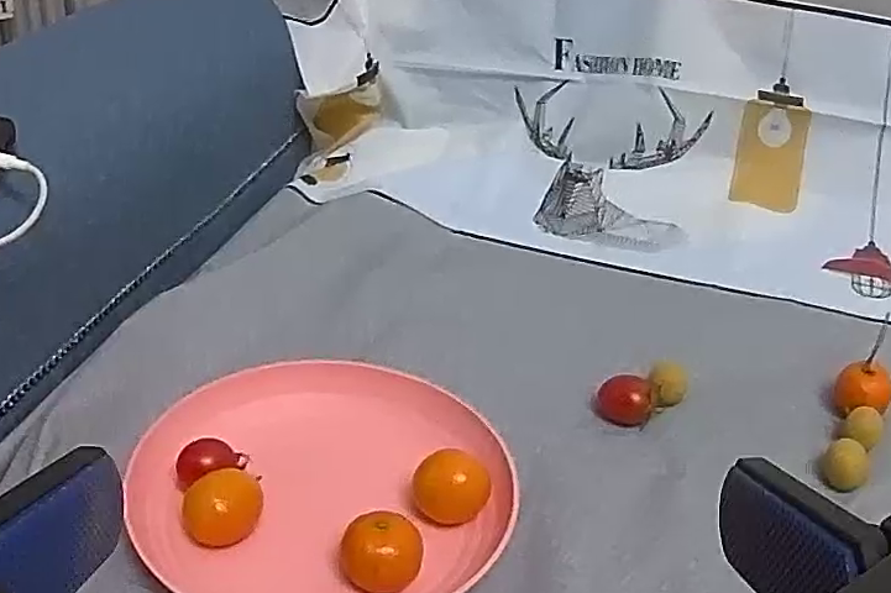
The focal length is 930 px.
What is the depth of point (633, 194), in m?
0.756
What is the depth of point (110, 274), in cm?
55.9
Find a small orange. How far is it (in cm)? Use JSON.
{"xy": [380, 545], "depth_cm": 40.4}
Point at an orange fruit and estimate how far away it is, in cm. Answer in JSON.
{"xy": [447, 488], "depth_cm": 44.4}
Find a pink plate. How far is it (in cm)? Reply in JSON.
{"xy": [331, 439], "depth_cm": 50.1}
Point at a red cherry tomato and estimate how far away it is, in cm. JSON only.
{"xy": [200, 455], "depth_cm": 45.6}
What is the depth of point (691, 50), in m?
0.762
